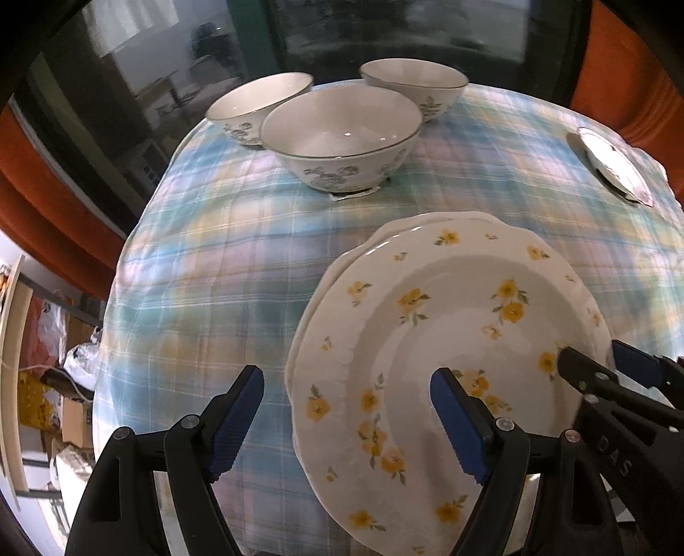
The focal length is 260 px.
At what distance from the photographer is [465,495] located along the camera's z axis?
106 millimetres

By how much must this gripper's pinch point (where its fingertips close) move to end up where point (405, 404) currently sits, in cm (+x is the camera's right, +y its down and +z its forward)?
(3.4, 2.5, 0.6)

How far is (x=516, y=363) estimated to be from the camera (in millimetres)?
136

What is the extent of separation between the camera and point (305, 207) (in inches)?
8.43

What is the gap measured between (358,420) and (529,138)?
40.3 centimetres

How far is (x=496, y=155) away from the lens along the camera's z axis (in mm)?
233

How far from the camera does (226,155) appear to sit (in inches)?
10.67

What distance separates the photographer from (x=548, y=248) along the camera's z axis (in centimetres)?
13.7

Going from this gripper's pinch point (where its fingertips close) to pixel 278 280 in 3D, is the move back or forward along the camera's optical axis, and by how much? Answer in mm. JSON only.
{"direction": "forward", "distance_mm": 60}

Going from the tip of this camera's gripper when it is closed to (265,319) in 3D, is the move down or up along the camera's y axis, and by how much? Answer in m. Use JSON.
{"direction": "up", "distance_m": 0.020}

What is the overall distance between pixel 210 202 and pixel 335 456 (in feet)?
0.84

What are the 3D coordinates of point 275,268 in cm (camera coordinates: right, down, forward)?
(-5.3, -2.3, 19.5)

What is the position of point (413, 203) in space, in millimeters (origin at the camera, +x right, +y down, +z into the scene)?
(58, -81, 207)

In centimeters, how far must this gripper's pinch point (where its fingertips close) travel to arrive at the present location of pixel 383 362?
2.3

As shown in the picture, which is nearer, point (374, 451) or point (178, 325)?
point (374, 451)

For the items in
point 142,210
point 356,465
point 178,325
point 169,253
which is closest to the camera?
point 356,465

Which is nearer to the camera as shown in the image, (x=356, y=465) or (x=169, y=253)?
(x=356, y=465)

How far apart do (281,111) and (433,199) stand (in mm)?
154

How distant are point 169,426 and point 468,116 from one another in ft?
1.58

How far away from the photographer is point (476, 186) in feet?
0.70

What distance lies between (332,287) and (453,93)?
0.798 feet

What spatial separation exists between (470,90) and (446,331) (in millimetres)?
424

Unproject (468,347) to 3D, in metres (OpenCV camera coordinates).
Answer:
(0.075, 0.030, 0.145)

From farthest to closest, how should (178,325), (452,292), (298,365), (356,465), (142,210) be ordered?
(142,210)
(178,325)
(452,292)
(298,365)
(356,465)

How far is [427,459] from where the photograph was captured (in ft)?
0.40

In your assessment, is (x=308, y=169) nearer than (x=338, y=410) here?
No

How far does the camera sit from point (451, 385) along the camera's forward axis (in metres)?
0.09
